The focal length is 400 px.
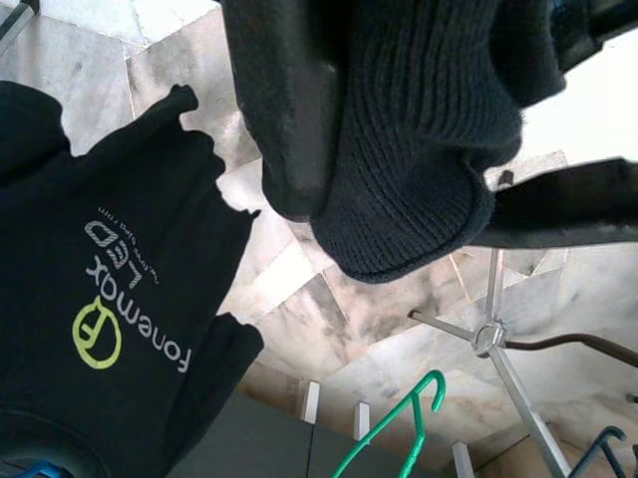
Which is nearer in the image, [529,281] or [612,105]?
[612,105]

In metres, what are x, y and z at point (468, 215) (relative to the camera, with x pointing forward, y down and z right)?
(0.071, -0.005, 0.026)

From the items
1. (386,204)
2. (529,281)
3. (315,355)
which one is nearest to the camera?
(386,204)

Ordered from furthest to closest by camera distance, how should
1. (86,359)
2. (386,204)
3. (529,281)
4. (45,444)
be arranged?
(529,281), (86,359), (45,444), (386,204)

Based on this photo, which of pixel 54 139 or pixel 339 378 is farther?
pixel 339 378

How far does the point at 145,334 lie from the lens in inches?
18.57

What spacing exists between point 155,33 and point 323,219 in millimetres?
938

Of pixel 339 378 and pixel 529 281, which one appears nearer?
pixel 529 281

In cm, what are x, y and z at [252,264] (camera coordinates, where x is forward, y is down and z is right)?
(111.0, 6.3, -18.9)

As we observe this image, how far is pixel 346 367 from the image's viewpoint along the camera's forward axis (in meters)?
1.274

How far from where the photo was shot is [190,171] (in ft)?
2.180

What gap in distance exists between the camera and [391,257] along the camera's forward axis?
0.252 ft

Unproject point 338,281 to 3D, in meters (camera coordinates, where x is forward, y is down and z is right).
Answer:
(1.104, 0.109, 0.048)

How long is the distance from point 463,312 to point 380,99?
1.133 m

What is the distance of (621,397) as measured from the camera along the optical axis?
1215 millimetres

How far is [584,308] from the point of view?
3.512 ft

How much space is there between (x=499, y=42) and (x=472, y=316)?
113.4 centimetres

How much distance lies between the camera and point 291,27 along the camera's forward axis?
2.55 inches

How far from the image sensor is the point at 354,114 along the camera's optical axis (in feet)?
0.228

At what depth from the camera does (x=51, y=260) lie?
39.3 cm

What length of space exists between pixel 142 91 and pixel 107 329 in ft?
2.199

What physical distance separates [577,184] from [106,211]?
49.1cm

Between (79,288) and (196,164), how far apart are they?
337 mm
